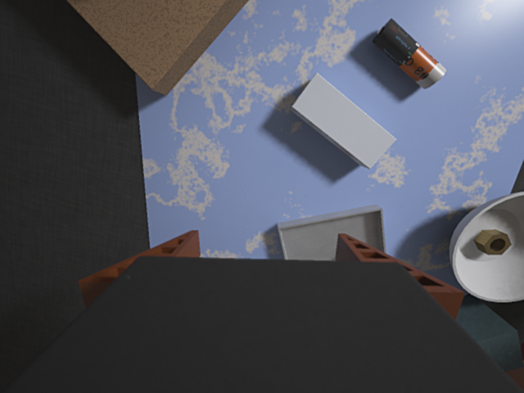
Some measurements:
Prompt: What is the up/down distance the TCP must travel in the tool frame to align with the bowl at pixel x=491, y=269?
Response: Around 9.8 cm down, I think.

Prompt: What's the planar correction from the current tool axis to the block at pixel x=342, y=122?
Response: You'd go 7.1 cm to the right and 7.1 cm up.

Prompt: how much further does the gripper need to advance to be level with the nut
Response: Around 12.1 cm forward.

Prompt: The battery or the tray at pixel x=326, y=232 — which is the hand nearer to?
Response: closer: the tray

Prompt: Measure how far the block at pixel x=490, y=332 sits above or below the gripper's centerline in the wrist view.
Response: Should be 15.1 cm down.

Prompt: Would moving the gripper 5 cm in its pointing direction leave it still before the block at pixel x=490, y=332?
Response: Yep.

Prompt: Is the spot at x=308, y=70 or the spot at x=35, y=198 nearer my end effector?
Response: The spot at x=308, y=70, it's closer.

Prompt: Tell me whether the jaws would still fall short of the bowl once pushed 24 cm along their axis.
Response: Nope.

